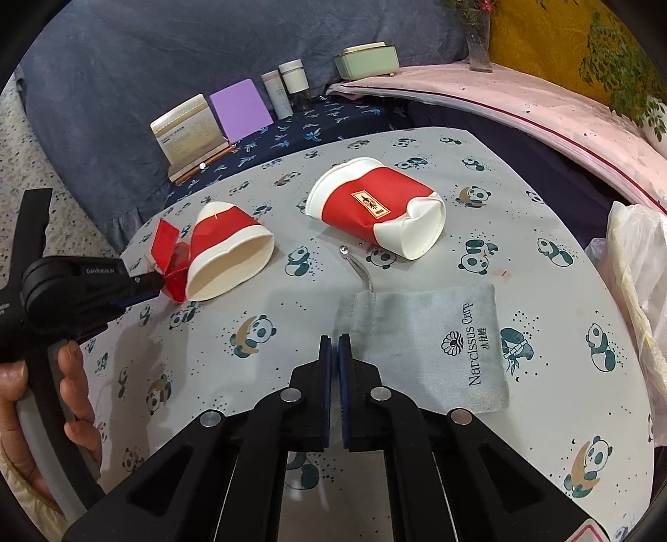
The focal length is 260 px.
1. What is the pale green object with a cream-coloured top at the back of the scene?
A lidded box or container
2. distance the red-and-white paper cup @ (229, 259) and pixel (536, 182)
(in centimetres)
59.7 cm.
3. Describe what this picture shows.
A gripper with black jaws points at a table with a panda-print cover, where two crumpled red-and-white paper cups and a small grey pouch with a metal utensil sticking out are lying, while a hand holds a black device at the left.
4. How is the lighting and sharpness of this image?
The scene is evenly lit and mostly in clear focus, with soft shadows on the table.
